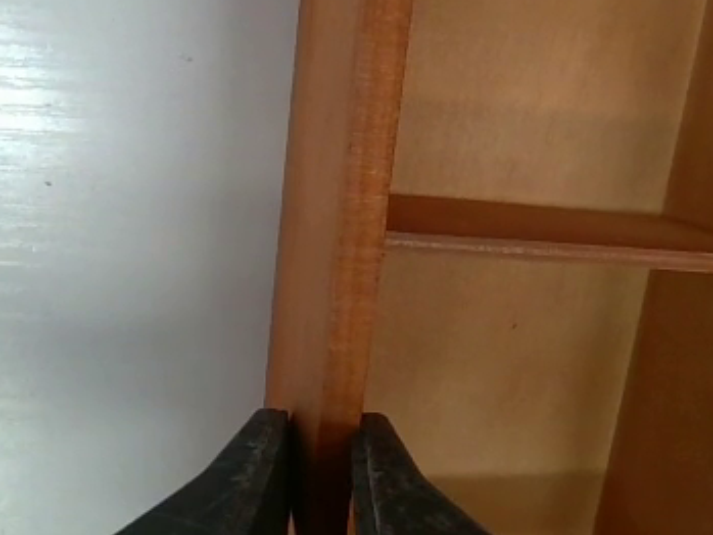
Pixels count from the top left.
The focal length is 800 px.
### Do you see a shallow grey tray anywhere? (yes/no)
No

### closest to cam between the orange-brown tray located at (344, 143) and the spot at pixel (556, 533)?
The orange-brown tray located at (344, 143)

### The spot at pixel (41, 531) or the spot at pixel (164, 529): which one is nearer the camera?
The spot at pixel (164, 529)

